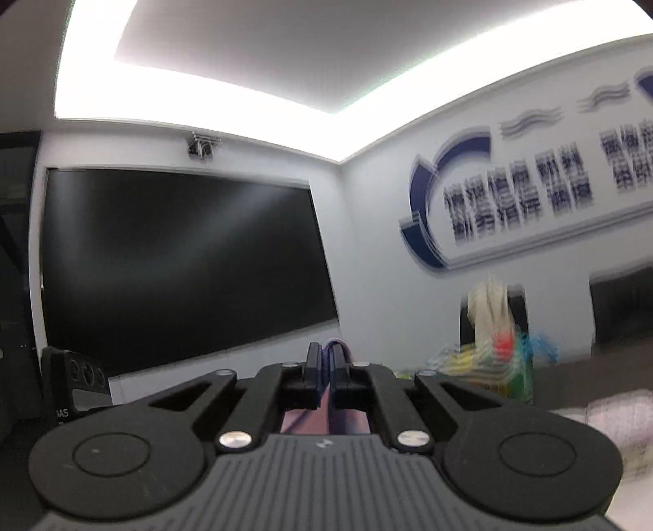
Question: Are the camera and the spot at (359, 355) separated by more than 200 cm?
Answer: yep

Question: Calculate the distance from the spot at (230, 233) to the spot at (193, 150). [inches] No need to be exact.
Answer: about 31 in

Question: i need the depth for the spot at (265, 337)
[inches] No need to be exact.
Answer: about 92 in

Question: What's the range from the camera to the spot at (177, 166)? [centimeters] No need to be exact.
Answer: about 214 cm

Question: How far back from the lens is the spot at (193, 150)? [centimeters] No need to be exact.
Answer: about 221 cm

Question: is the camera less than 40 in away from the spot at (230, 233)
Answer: nope

